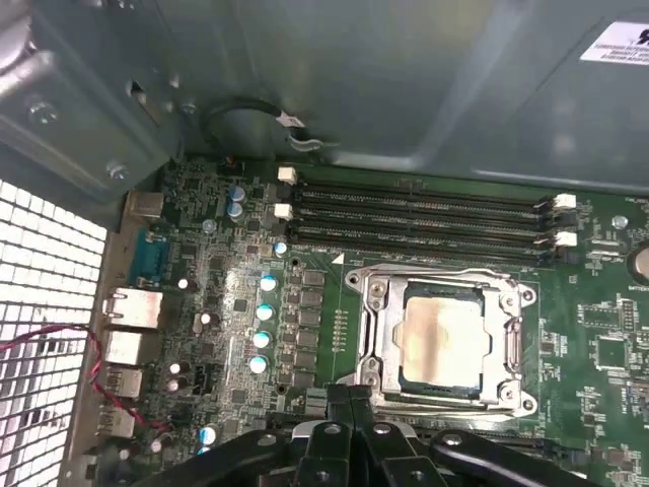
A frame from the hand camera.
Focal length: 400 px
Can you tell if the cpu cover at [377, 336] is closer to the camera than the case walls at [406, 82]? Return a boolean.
False
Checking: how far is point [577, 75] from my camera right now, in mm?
137 mm
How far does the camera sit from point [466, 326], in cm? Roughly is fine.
20 cm
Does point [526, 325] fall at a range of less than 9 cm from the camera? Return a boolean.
False
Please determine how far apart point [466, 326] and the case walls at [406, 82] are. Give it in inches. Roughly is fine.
5 in
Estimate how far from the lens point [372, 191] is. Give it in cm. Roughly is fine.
22 cm
